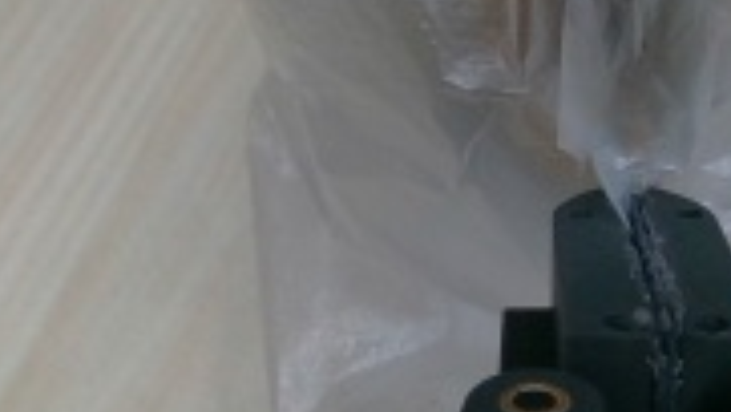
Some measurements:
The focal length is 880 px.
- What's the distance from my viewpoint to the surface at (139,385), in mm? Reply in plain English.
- The camera is separated from the surface at (139,385) by 197 mm.
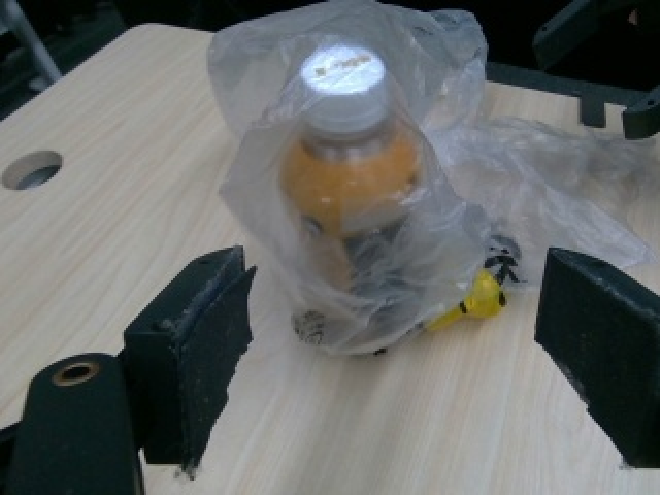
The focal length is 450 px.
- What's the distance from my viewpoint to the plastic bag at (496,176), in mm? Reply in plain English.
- The camera is separated from the plastic bag at (496,176) by 314 mm.
